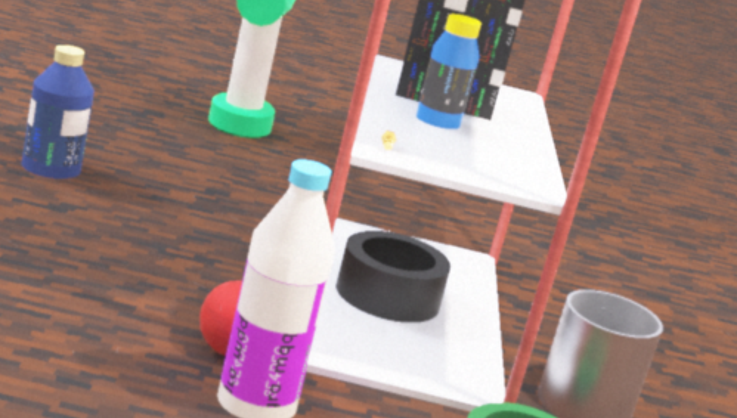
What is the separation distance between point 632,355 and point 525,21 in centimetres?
179.0

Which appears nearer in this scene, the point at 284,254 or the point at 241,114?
the point at 284,254

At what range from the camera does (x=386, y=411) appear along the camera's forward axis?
1.081 m

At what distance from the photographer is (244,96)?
1.640 metres

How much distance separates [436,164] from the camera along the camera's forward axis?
1.069 meters

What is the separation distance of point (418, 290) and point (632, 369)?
219mm

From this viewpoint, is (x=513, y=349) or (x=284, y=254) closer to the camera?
(x=284, y=254)

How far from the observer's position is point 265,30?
160.9cm

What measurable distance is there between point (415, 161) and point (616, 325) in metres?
0.272

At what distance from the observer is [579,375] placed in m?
1.124

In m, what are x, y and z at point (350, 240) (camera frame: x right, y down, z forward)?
(-0.018, 0.031, 1.264)

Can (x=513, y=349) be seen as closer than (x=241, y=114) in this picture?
Yes

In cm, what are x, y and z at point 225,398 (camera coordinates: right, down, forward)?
(-11.5, 15.2, 102.4)

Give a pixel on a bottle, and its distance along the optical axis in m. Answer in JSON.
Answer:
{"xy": [449, 74], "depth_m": 1.152}

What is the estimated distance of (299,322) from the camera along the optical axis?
98.9cm

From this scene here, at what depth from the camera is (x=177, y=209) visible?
1.378m

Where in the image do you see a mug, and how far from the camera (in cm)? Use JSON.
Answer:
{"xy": [598, 361], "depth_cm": 111.3}

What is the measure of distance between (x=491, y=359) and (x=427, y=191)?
17.80 inches

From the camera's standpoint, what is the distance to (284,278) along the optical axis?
3.185 ft
